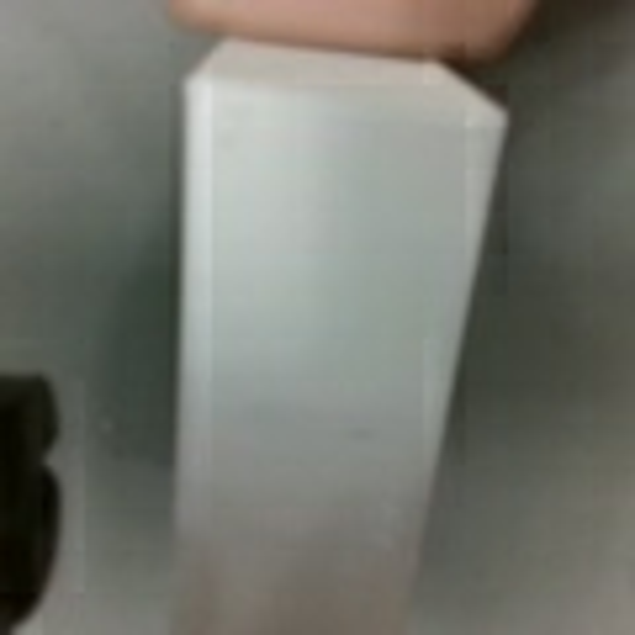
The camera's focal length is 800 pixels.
Q1. Depth to the surface at (436, 515), please. (in millimeters) Answer in JSON.
A1. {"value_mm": 110}

